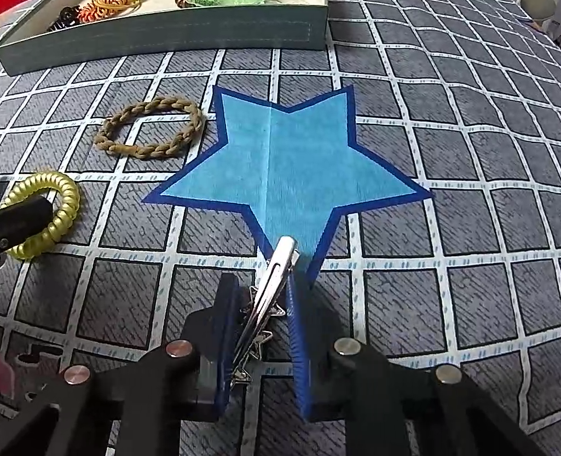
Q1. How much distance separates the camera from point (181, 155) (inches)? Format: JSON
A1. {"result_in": 6.5}

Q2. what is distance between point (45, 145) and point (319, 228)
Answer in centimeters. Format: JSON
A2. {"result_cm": 17.5}

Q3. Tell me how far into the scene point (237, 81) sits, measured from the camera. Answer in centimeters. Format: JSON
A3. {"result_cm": 19.5}

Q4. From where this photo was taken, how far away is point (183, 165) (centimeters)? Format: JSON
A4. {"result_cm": 16.3}

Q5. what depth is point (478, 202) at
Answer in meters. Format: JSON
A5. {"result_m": 0.154}

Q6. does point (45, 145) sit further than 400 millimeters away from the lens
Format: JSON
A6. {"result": false}

